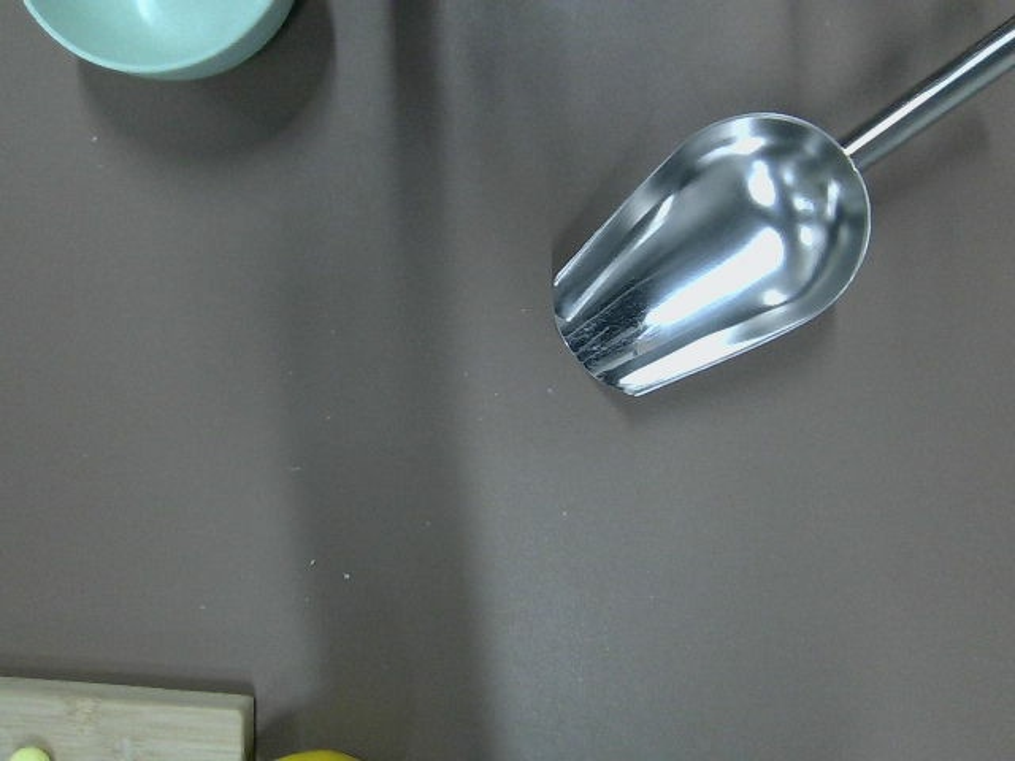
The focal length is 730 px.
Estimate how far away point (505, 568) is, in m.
0.378
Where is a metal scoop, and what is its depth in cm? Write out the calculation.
Location: (741, 238)
Endpoints: (757, 114), (844, 289)
Apparent size = √((844 - 757)² + (289 - 114)²) = 195 px
Physical size ≈ 8.5 cm
Distance = focal length · physical size / apparent size = 730 · 8.5 / 195 = 31.8 cm
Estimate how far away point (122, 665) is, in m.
0.391
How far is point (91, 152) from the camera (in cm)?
38.0
